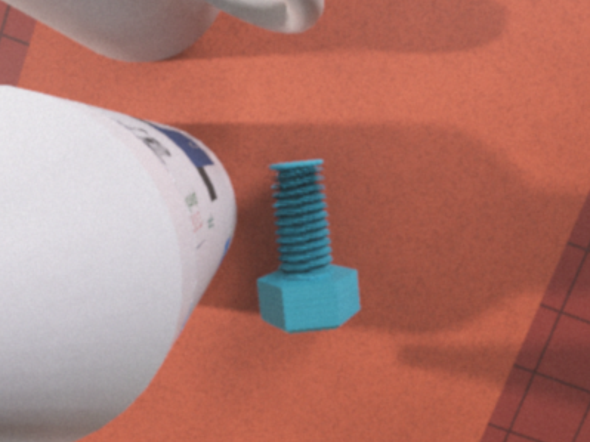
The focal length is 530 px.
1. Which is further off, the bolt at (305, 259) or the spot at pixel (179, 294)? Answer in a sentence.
The farther one is the bolt at (305, 259).
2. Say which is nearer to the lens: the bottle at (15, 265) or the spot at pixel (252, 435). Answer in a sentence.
The bottle at (15, 265) is the nearer one.
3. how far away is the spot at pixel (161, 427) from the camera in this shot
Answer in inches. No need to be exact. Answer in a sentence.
The camera is 8 in from the spot at pixel (161, 427).
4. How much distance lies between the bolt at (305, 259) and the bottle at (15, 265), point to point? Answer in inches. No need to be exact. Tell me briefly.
Roughly 5 in.
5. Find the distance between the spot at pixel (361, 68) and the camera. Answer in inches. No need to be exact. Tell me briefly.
8 in or so.
